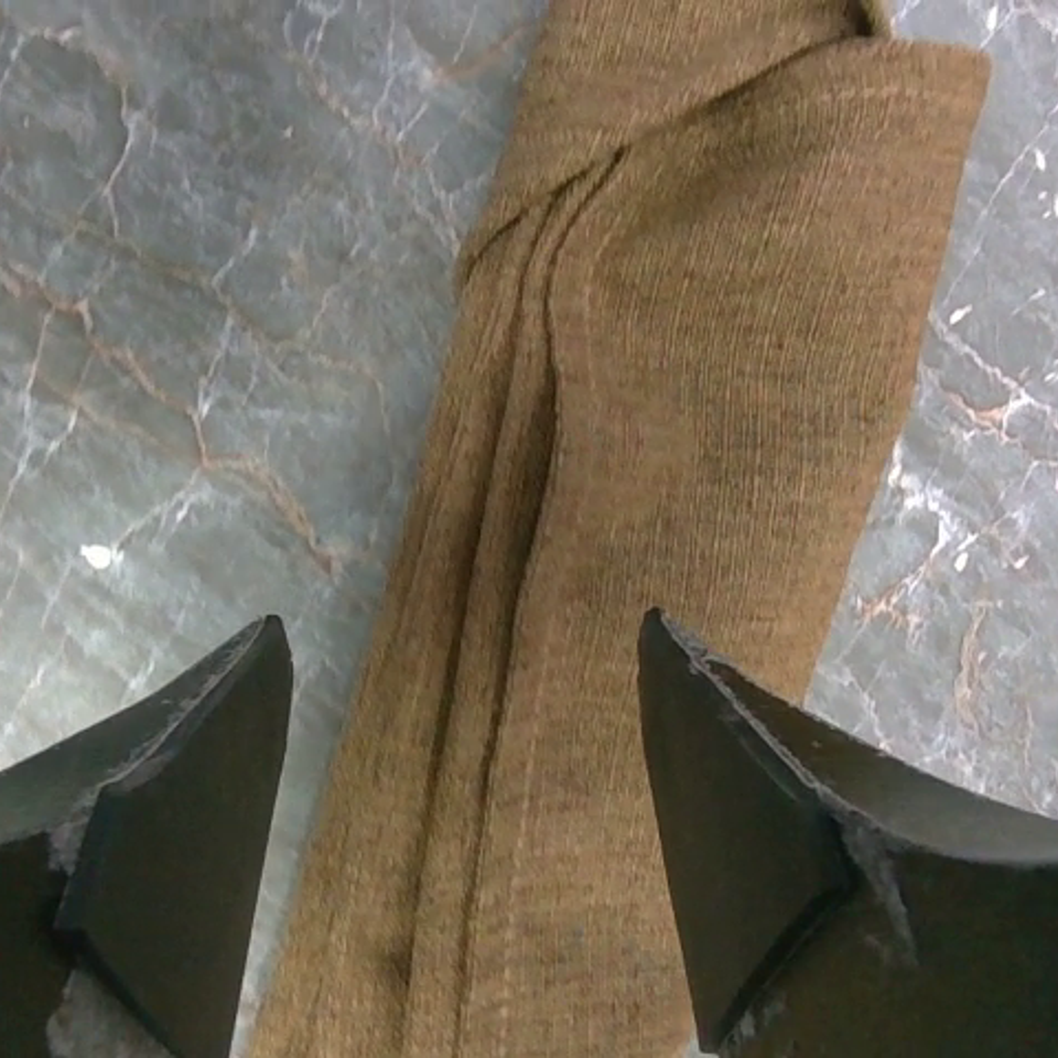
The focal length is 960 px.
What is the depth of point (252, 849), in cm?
12.2
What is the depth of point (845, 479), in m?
0.176
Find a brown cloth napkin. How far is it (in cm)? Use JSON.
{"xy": [708, 241], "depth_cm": 16.7}
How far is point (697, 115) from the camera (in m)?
0.164
